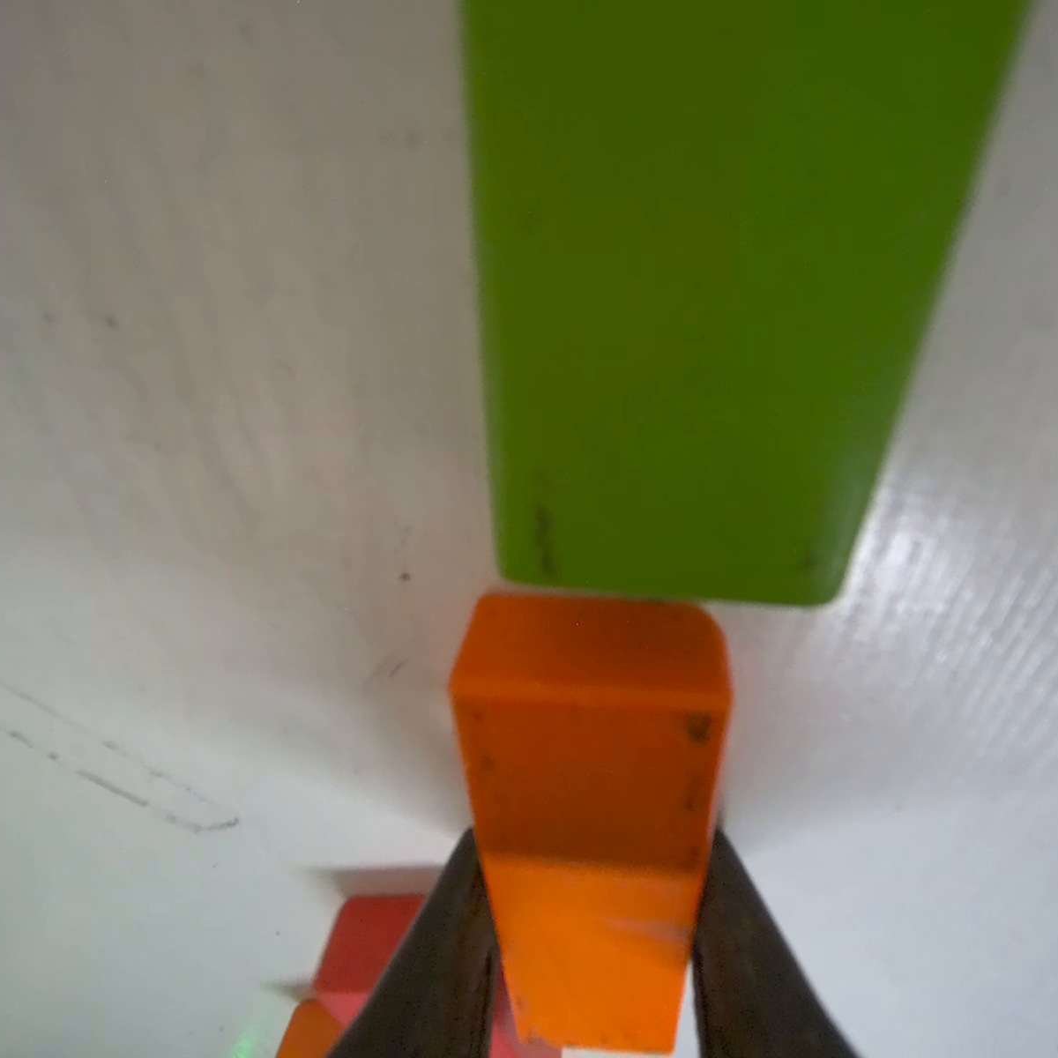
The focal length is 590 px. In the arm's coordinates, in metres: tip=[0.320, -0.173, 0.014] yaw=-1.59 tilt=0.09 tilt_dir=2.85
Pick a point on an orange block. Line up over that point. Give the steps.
Orange block: pixel (572, 806)
Spot straight below the gripper: (596, 861)
Error right in the image: about -0.003 m
Error up in the image: about 0.029 m
Image right, in the arm's axes = (cos(yaw), sin(yaw)) = (cos(-1.59), sin(-1.59)) = (-0.019, -1.000)
Image up, in the arm's axes = (-sin(yaw), cos(yaw)) = (1.000, -0.019)
Move = error right * image right + error up * image up = -0.003 * (-0.019, -1.000) + 0.029 * (1.000, -0.019) = (0.029, 0.002) m
New position = tip + move = (0.320, -0.173) + (0.029, 0.002) = (0.349, -0.171) m
Length of the move = sqrt(0.029^2 + 0.002^2) = 0.029 m
Lined up before the move (within 0.02 m)? 0.029 >= 0.02, so no
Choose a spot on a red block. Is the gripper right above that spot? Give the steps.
Red block: pixel (372, 923)
Spot straight below the gripper: (596, 861)
Error right in the image: about -0.042 m
Error up in the image: about -0.022 m
Image right, in the arm's axes = (cos(yaw), sin(yaw)) = (cos(-1.59), sin(-1.59)) = (-0.019, -1.000)
Image up, in the arm's axes = (-sin(yaw), cos(yaw)) = (1.000, -0.019)
Move = error right * image right + error up * image up = -0.042 * (-0.019, -1.000) + (-0.022) * (1.000, -0.019) = (-0.021, 0.042) m
New position = tip + move = (0.320, -0.173) + (-0.021, 0.042) = (0.299, -0.131) m
Length of the move = sqrt((-0.021)^2 + 0.042^2) = 0.047 m
Lined up (within 0.02 m)? 0.047 >= 0.02, so no
